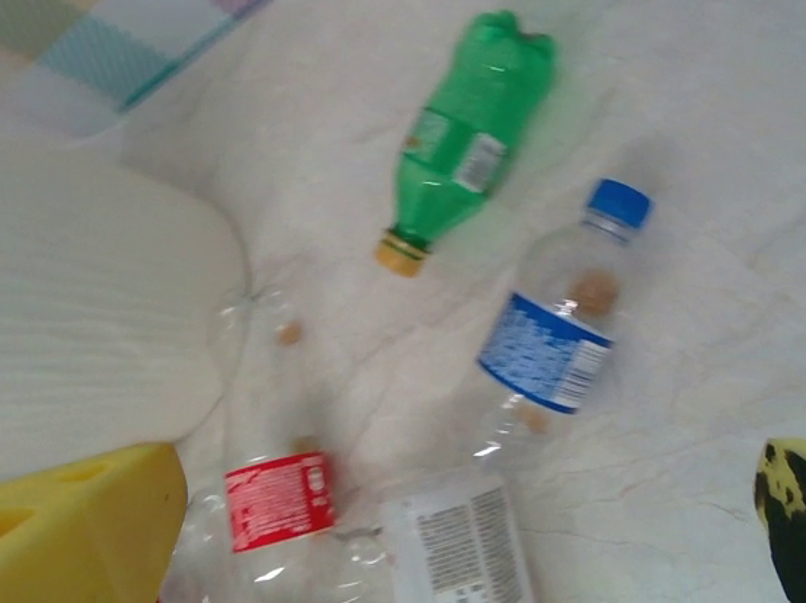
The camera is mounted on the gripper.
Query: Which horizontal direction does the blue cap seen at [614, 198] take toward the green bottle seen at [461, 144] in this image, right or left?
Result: left
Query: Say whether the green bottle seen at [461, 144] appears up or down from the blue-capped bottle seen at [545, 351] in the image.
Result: up
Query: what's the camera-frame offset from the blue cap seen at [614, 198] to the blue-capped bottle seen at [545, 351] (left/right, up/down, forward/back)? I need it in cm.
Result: left: 3.5 centimeters, down: 7.2 centimeters, back: 1.3 centimeters
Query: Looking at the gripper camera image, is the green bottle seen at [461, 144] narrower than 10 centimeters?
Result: yep
